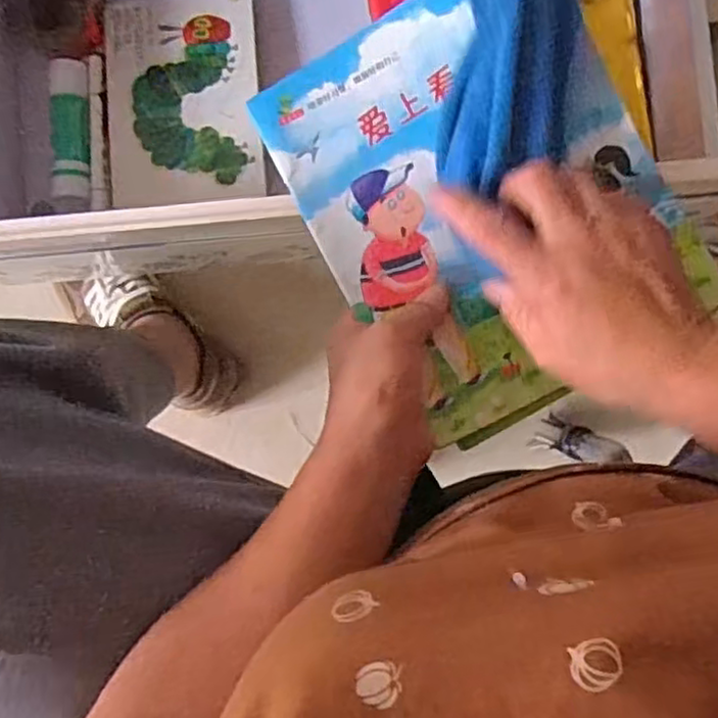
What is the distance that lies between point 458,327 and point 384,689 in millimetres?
261

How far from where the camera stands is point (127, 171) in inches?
22.92

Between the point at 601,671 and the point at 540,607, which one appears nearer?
the point at 601,671

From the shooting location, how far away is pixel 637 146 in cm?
42.9

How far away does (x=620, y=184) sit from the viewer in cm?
43.3

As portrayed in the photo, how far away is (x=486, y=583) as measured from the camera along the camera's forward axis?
0.792 ft

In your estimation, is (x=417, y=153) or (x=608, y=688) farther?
(x=417, y=153)

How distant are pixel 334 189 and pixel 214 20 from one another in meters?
0.242

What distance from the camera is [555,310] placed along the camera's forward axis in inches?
14.11

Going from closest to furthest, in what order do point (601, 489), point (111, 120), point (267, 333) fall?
point (601, 489), point (111, 120), point (267, 333)

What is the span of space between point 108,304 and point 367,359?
1.365ft

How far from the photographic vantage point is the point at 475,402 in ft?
1.387

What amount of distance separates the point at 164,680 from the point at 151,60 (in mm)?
481

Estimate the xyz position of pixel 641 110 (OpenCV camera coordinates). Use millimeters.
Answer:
(223, -196, 552)

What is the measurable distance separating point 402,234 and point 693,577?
0.278m

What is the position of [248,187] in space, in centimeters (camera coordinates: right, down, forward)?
(-9.1, -14.2, 57.8)

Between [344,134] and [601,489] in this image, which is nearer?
[601,489]

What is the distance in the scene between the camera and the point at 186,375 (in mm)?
722

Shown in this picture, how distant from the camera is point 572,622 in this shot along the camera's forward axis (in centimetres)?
21.1

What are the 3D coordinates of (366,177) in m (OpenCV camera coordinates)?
(0.005, -0.116, 0.448)

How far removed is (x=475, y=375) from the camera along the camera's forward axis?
43.3cm

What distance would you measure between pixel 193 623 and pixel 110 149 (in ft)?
1.373

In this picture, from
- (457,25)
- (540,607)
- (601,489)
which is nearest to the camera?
(540,607)
